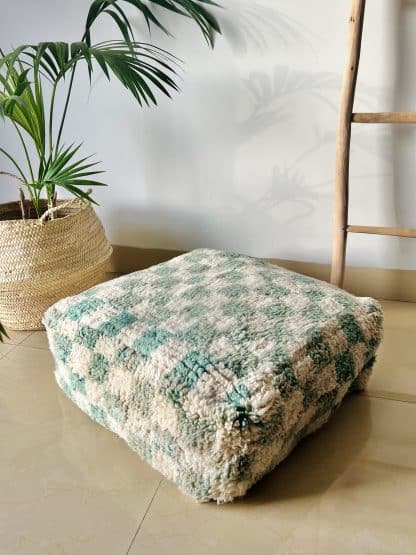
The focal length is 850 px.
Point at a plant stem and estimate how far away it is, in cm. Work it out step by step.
Pixel: (65, 107)
Opposite edges: (55, 152), (75, 62)
Size in the image = √((75 - 55)² + (152 - 62)²) = 92 px
True size ≈ 29.7 cm
Distance from the camera = focal length × true size / size in the image = 850 × 29.7 / 92 = 274.4 cm
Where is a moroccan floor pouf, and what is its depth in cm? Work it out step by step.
Pixel: (212, 363)
Opposite edges: (56, 366), (371, 360)
Size in the image = √((371 - 56)² + (366 - 360)²) = 315 px
True size ≈ 77.8 cm
Distance from the camera = focal length × true size / size in the image = 850 × 77.8 / 315 = 209.9 cm
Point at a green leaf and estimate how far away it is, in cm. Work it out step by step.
Pixel: (132, 66)
Opposite edges: (71, 45), (177, 86)
Size in the image = √((177 - 71)² + (86 - 45)²) = 114 px
True size ≈ 33.5 cm
Distance from the camera = focal length × true size / size in the image = 850 × 33.5 / 114 = 249.8 cm
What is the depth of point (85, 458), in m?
2.159
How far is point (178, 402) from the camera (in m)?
1.987
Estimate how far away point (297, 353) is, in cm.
203.9
